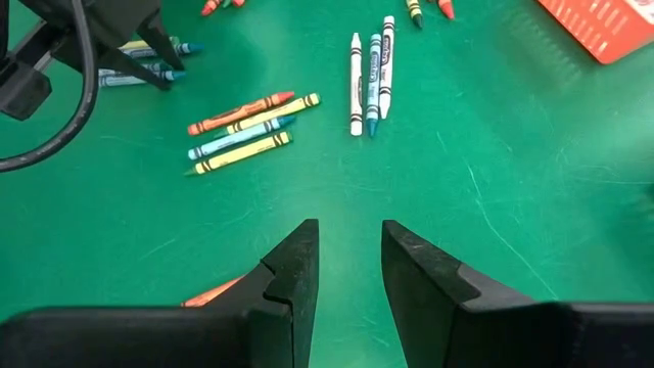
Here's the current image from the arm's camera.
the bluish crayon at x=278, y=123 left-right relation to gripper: left
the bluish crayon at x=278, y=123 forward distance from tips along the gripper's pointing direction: 169 mm
